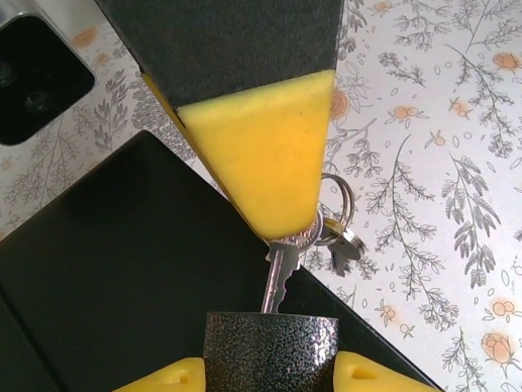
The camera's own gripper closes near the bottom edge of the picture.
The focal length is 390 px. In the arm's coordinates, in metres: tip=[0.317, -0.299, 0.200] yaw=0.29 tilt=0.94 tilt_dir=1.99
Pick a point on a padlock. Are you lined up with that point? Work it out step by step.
Padlock: at (271, 381)
Where the gripper would land, going straight down: (268, 376)
Gap right in the picture ≈ 0.001 m
Gap up in the picture ≈ -0.002 m
Picture right, in the arm's axes = (cos(yaw), sin(yaw)) = (cos(0.29), sin(0.29)) = (0.958, 0.286)
Picture up, in the arm's axes = (-sin(yaw), cos(yaw)) = (-0.286, 0.958)
Move = gap right * picture right + gap up * picture up = 0.001 * (0.958, 0.286) + (-0.002) * (-0.286, 0.958) = (0.002, -0.002) m
Goal = tip + move = (0.317, -0.299) + (0.002, -0.002) = (0.319, -0.301) m
Distance to move = sqrt(0.002^2 + (-0.002)^2) = 0.003 m
Lined up (within 0.02 m)? 0.003 < 0.02, so yes
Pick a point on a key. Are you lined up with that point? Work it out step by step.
Key: at (281, 277)
Where the gripper would land, going straight down: (268, 376)
Gap right in the picture ≈ 0.004 m
Gap up in the picture ≈ 0.026 m
Picture right, in the arm's axes = (cos(yaw), sin(yaw)) = (cos(0.29), sin(0.29)) = (0.958, 0.286)
Picture up, in the arm's axes = (-sin(yaw), cos(yaw)) = (-0.286, 0.958)
Move = gap right * picture right + gap up * picture up = 0.004 * (0.958, 0.286) + 0.026 * (-0.286, 0.958) = (-0.004, 0.026) m
Goal = tip + move = (0.317, -0.299) + (-0.004, 0.026) = (0.313, -0.273) m
Distance to move = sqrt((-0.004)^2 + 0.026^2) = 0.026 m
Lined up (within 0.02 m)? 0.026 >= 0.02, so no
